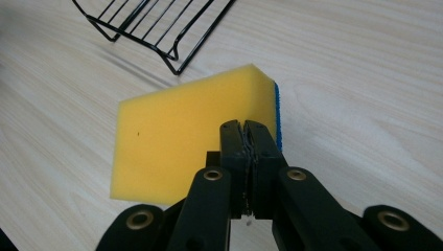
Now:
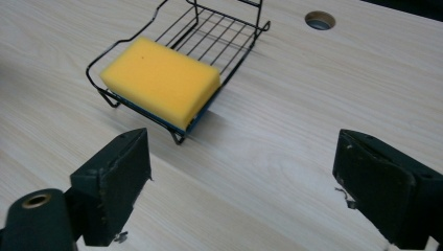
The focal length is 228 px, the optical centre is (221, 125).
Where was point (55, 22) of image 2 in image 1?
out of view
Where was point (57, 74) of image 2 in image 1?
[59, 13]
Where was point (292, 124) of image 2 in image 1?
[314, 43]
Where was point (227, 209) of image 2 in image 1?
hidden
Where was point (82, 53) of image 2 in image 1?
out of view
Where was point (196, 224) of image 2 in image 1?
hidden
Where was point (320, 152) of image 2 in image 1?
[350, 74]
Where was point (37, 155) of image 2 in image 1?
[43, 94]
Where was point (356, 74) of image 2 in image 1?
out of view
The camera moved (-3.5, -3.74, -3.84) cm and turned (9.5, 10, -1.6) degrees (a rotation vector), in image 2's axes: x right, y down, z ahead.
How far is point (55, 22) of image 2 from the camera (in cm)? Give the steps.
Match in image 1: out of view, so can't triangulate
Depth by eye ≈ 39.0 cm
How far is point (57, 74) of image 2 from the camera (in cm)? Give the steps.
Match in image 1: (59, 13)
Lens distortion: small
Without the rotation = (59, 13) rotated by (-9.5, -10, 1.6) degrees = (9, 39)
Disparity in x = 9 - 57 = -48 px
Pixels from centre = 9 - 221 = -212 px
Depth = (focal length · move right - pixels from centre · move ahead) / disparity = (228 · (-3.5) - (-212) · (-3.84)) / (-48) = (-798 - 814.08) / (-48) = -1612.08 / (-48) = 33.6 cm
